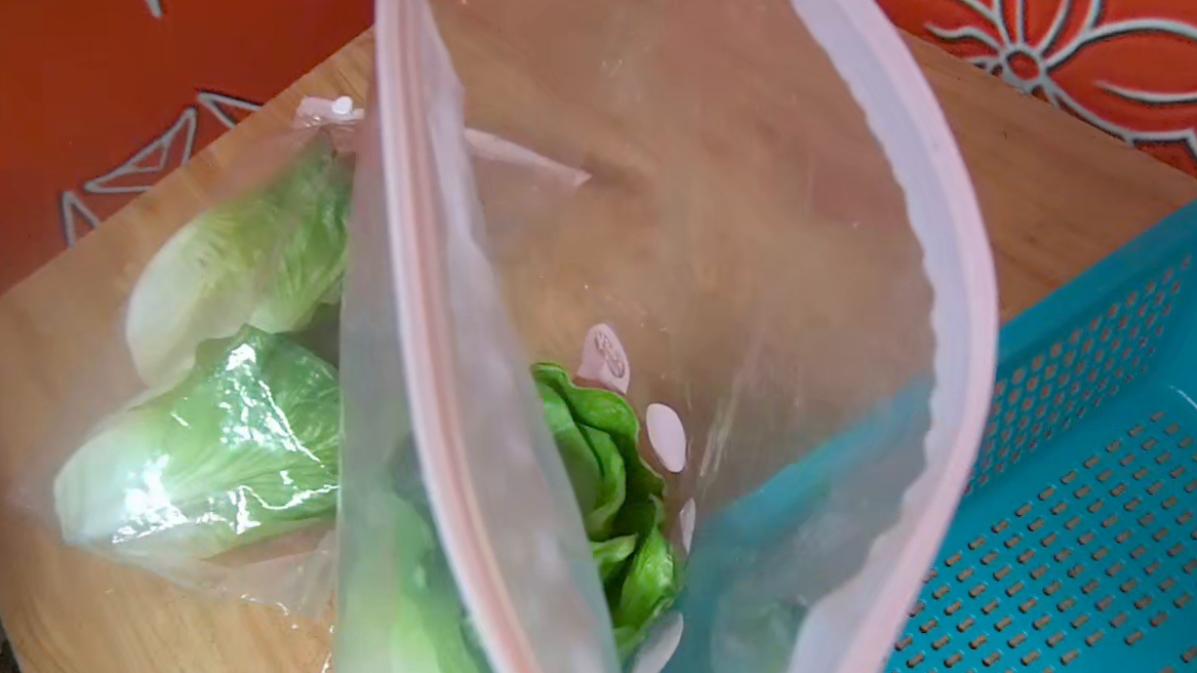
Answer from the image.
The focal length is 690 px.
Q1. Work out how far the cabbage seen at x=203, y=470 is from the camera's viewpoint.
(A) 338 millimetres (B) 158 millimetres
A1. (A)

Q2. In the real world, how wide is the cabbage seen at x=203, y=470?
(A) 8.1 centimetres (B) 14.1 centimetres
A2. (A)

